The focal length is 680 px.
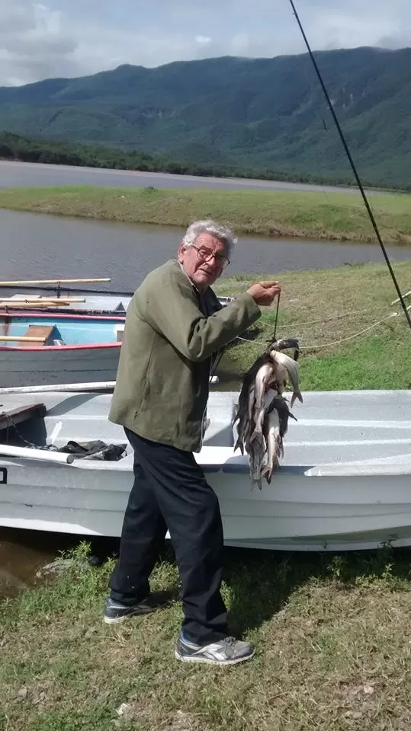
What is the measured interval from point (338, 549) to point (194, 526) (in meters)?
1.41

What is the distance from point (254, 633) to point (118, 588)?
86cm

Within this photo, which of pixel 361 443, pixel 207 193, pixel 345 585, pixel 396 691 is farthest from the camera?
pixel 207 193

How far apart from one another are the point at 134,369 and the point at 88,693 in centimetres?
173

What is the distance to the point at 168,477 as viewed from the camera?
366 centimetres

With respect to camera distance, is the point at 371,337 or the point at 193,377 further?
the point at 371,337

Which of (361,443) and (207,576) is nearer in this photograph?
(207,576)

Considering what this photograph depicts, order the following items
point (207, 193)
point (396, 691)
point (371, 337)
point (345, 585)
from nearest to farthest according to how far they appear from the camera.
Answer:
point (396, 691) < point (345, 585) < point (371, 337) < point (207, 193)

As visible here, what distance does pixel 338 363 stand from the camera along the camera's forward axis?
31.4 feet

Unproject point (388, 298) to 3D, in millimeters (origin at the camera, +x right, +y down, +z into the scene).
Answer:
(3494, -1274, 12922)

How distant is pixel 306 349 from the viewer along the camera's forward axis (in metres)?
10.7

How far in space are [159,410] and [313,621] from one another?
5.41ft

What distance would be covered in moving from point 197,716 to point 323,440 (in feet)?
8.72

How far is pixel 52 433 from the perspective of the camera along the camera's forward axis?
20.1ft

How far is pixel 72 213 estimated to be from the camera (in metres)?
42.8

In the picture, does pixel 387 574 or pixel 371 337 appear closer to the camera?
pixel 387 574

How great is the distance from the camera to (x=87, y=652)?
392 cm

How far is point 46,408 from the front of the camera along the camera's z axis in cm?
625

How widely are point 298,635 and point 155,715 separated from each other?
96 cm

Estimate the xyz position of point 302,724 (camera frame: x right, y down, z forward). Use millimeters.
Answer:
(466, 1728, 3254)

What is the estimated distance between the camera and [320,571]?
4.58 meters

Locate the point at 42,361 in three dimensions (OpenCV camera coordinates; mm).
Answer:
(-2266, -58, 9398)

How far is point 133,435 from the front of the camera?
3.71m
